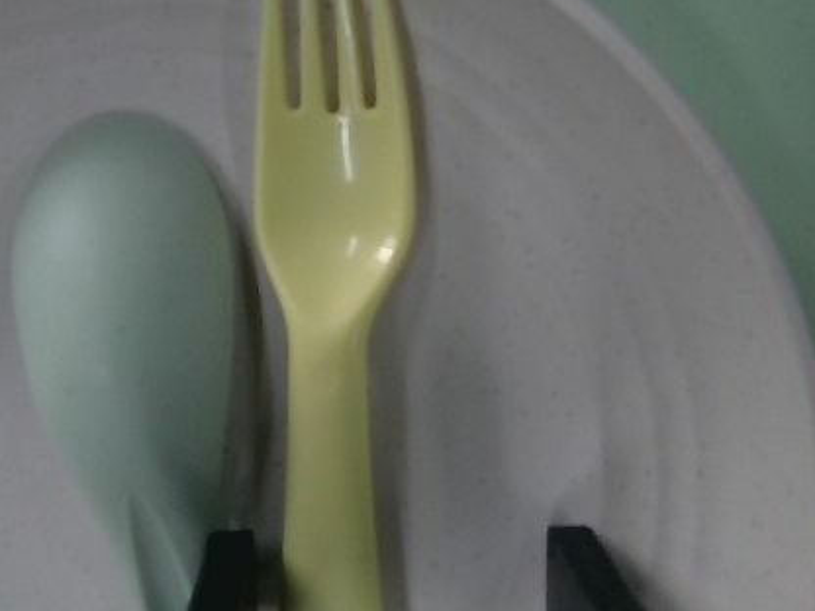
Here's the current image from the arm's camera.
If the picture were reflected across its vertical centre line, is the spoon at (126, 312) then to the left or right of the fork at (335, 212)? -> right
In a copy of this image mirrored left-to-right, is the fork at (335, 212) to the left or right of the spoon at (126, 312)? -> left
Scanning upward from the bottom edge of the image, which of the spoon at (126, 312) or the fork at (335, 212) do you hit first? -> the spoon
